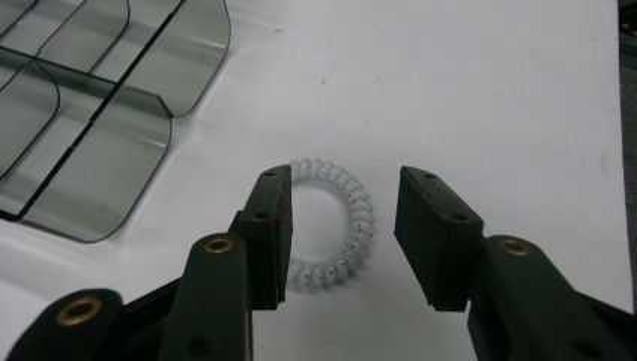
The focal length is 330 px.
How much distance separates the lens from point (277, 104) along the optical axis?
0.160m

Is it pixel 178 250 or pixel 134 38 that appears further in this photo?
pixel 134 38

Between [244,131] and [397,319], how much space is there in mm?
104

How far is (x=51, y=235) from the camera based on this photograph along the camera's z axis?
0.435 ft

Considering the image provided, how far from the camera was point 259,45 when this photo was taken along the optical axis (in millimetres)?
175

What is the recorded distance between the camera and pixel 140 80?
0.164 metres

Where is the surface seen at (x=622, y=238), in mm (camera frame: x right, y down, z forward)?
(127, 24, 135)

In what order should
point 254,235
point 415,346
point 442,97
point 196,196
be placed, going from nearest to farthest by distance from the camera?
point 254,235, point 415,346, point 196,196, point 442,97

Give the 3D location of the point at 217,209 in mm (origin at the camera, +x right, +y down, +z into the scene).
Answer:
(-42, 12, 138)

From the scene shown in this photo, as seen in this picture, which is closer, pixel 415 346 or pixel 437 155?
pixel 415 346

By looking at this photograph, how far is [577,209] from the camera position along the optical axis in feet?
0.459

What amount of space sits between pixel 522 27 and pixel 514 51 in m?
0.020

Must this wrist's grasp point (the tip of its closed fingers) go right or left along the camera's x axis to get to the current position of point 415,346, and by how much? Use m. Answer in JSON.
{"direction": "right", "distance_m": 0.026}

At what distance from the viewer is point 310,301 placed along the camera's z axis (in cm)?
12.3

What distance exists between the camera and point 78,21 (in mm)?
180

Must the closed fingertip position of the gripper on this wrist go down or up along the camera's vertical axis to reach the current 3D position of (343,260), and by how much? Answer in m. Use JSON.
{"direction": "down", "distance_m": 0.024}

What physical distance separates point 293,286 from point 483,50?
6.21 inches

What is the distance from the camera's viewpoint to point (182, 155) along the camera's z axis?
148 mm

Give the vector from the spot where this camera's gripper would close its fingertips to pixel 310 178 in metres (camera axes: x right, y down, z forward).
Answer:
(-0.012, -0.007, 0.031)

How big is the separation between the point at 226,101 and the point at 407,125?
3.51 inches

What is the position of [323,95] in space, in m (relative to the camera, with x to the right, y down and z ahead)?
(0.003, -0.042, 0.163)

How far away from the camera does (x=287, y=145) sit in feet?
0.495

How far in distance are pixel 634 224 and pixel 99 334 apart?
19.2cm

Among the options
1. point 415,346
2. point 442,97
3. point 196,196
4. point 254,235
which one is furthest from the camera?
point 442,97

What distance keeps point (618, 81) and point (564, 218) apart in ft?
0.297

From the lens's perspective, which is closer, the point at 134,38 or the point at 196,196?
the point at 196,196

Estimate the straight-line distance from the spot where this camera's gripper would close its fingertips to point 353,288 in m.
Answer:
0.037
